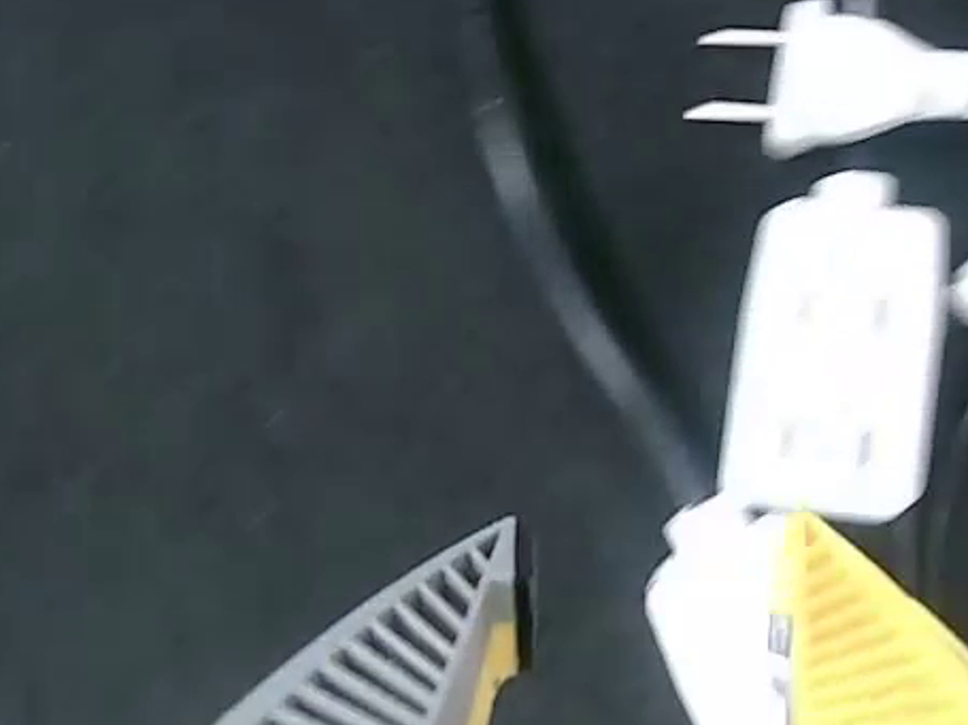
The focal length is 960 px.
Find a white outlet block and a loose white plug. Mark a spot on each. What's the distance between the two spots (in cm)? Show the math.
White outlet block: at (837, 356), depth: about 16.2 cm
Loose white plug: at (856, 81), depth: about 16.8 cm
Difference across the image: about 4.8 cm
Depth difference = 16.8 - 16.2 = 0.6 cm
Distance = sqrt(difference across the image^2 + depth difference^2) = sqrt(4.8^2 + 0.6^2) = 4.8 cm
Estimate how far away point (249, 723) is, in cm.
8.8
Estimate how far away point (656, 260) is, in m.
0.185
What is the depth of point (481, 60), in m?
0.190
